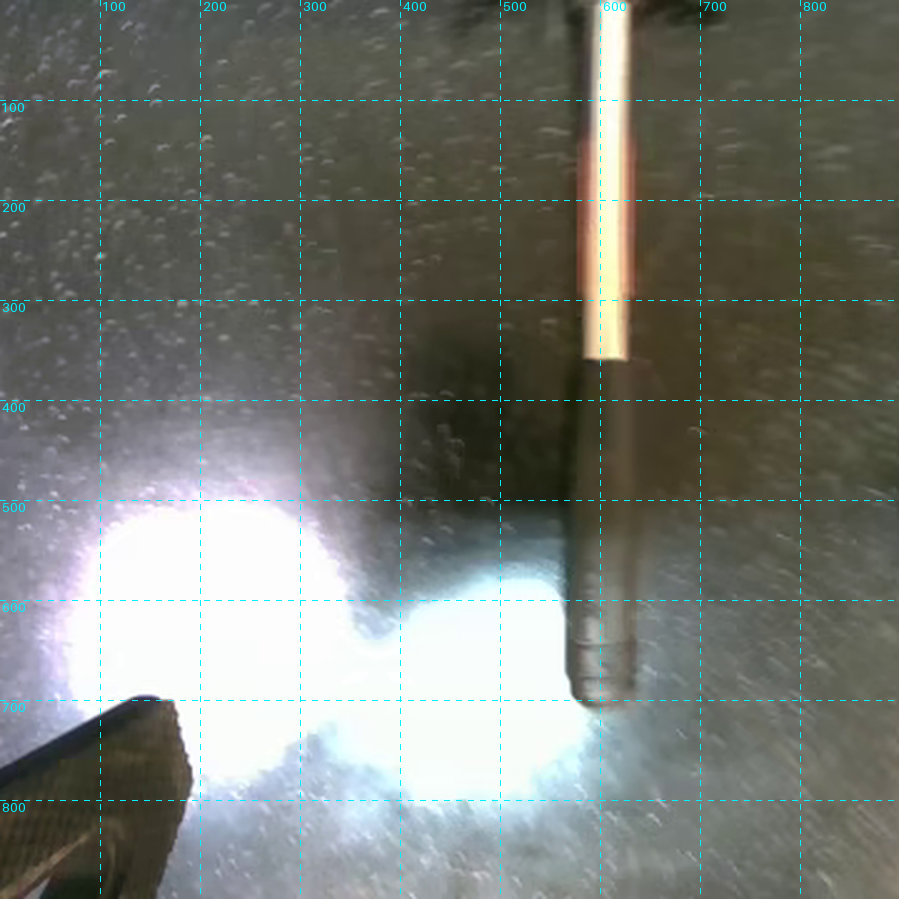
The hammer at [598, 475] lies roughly 92 millimetres from the fingertips.
